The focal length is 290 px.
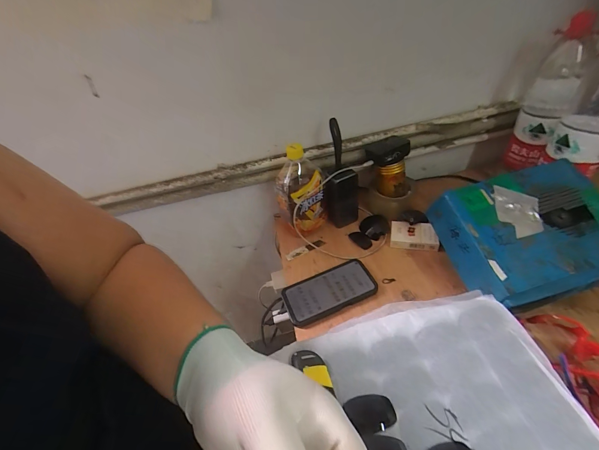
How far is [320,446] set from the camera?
0.543 ft

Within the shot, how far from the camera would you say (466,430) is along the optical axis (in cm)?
28.0

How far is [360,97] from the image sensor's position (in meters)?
0.559

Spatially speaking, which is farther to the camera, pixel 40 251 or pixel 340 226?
pixel 340 226

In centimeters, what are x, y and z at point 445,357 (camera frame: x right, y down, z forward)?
(16.2, 14.8, 32.7)

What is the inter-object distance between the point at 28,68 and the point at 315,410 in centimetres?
65.9

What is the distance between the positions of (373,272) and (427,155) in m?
0.330

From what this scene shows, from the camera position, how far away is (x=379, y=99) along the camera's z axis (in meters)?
0.586

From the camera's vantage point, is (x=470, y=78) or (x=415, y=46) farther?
(x=470, y=78)

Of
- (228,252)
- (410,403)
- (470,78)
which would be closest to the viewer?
(410,403)

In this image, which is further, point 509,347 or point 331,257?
point 331,257

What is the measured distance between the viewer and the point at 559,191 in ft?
1.590

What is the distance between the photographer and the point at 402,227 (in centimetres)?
60.4

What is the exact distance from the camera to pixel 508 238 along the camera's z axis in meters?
0.438

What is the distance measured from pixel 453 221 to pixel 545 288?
14.6 cm

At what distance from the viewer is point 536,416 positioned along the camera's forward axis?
0.276 m

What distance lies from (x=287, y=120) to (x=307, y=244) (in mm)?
304

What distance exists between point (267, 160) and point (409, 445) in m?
0.506

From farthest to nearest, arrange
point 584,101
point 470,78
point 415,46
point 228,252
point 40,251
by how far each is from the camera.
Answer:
point 228,252 > point 470,78 > point 584,101 > point 415,46 > point 40,251

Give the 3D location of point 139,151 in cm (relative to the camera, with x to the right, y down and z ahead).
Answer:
(-31.6, -14.5, 57.9)

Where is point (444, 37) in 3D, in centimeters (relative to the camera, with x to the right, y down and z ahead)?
(22.8, -29.4, 46.1)

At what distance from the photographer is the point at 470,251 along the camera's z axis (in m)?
0.447

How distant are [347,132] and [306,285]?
402mm
